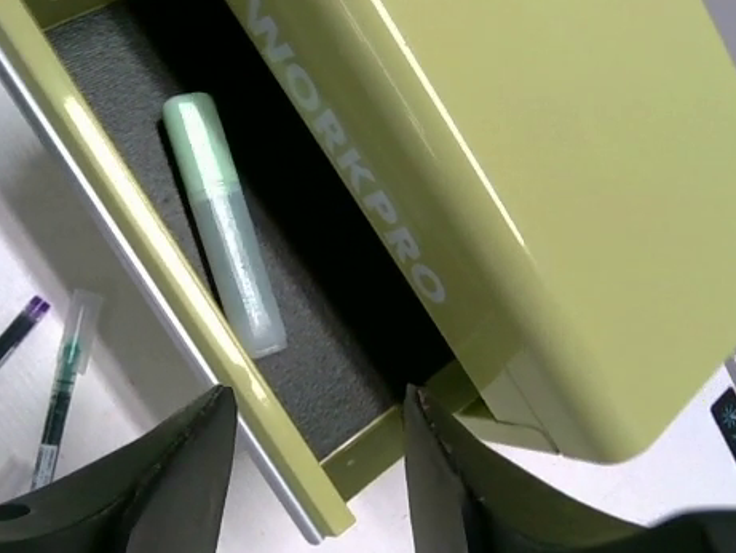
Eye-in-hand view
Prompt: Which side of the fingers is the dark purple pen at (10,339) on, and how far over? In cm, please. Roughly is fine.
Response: 17 centimetres left

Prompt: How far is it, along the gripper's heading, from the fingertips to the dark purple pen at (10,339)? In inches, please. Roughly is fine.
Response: approximately 5 inches

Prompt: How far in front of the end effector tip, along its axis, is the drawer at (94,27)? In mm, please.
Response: approximately 191 millimetres

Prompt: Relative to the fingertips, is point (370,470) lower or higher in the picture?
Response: lower

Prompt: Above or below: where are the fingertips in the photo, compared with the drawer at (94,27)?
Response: below

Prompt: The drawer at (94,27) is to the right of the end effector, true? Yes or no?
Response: no

